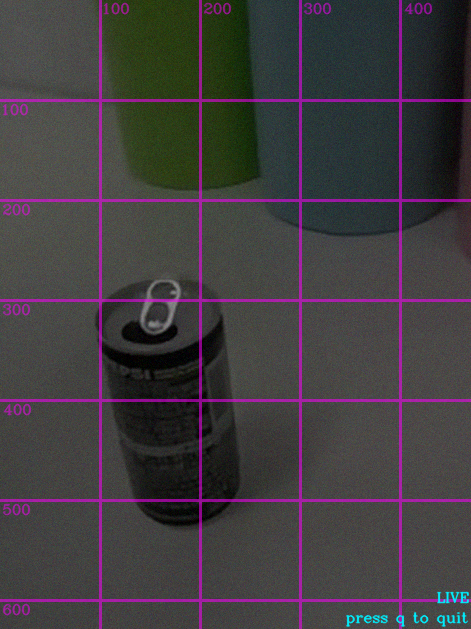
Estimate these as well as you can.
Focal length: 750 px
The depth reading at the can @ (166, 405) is 302 mm.
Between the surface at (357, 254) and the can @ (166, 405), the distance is 266 mm.
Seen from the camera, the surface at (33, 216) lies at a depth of 619 mm.
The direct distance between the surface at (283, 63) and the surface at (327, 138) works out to 58 mm.
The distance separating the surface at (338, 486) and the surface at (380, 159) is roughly 253 mm.
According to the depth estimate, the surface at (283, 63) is 500 mm from the camera.
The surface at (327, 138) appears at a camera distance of 513 mm.
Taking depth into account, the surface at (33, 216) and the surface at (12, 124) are 240 mm apart.
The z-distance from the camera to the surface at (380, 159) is 516 mm.
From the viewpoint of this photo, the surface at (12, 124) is 808 mm away.
